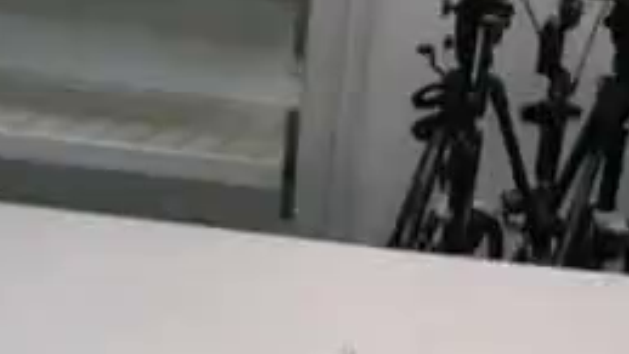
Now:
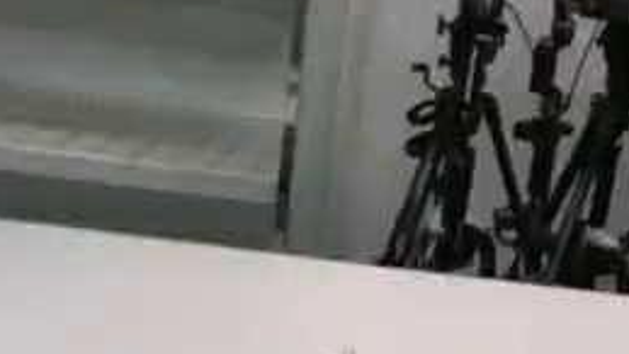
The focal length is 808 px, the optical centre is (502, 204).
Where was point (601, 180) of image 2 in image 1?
[609, 163]
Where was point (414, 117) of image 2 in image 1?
[419, 100]
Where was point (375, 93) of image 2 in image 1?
[380, 76]
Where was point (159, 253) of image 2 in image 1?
[164, 237]
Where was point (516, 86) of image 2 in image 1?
[522, 68]
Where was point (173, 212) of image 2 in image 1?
[178, 198]
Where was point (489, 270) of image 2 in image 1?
[497, 254]
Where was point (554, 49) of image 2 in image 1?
[562, 30]
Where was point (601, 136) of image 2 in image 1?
[609, 119]
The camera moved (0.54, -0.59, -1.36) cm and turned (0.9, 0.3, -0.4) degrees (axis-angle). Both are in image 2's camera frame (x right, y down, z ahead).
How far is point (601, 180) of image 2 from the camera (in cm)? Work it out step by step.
Match in image 1: (609, 163)
Lens distortion: small
Corrected for the turn = (609, 163) rotated by (-0.9, -0.3, 0.4) degrees = (605, 176)
Parallax in x = 605 - 601 = 4 px, too small to triangulate
Depth by eye: about 142.3 cm
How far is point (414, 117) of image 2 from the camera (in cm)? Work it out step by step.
Match in image 1: (419, 100)
Lens distortion: small
Corrected for the turn = (419, 100) rotated by (-0.9, -0.3, 0.4) degrees = (416, 112)
Parallax in y = 112 - 117 = -5 px, too small to triangulate
Depth by eye: about 148.6 cm
